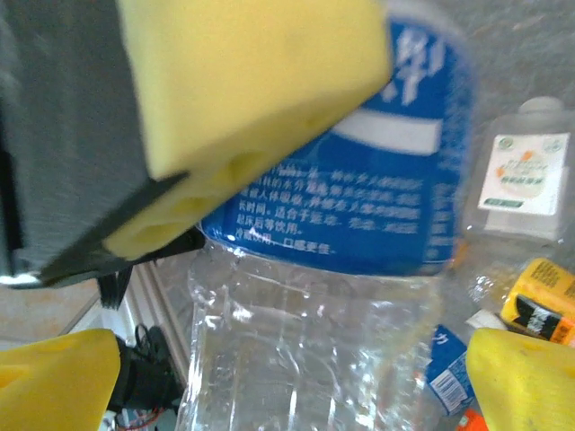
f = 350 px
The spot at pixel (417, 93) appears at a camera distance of 6 cm.
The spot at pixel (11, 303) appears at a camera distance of 65 cm.
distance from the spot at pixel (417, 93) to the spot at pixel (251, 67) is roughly 3 cm
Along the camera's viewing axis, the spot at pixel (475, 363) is 9 cm out.
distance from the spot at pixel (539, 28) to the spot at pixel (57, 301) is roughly 93 cm
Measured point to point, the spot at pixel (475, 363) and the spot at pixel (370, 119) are 7 cm apart.
